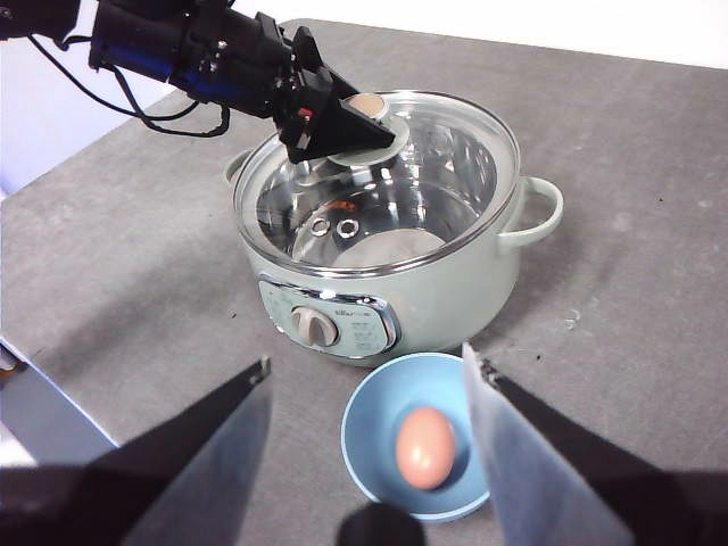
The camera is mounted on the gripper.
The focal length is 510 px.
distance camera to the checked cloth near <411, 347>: no checked cloth in view
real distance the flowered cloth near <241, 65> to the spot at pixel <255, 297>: no flowered cloth in view
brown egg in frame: yep
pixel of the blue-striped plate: no blue-striped plate in this image
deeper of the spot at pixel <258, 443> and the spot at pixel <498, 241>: the spot at pixel <498, 241>
